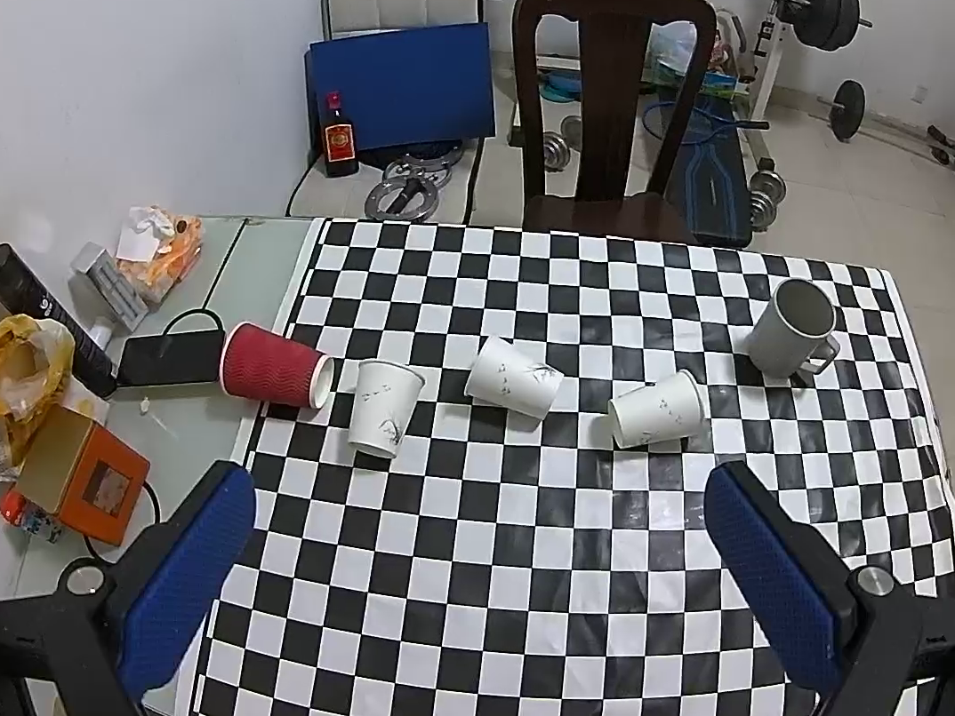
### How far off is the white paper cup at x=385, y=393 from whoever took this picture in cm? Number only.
54.6

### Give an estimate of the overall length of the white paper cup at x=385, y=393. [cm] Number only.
9.8

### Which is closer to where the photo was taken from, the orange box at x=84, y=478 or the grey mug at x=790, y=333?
orange box

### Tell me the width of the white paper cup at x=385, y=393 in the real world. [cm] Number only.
6.1

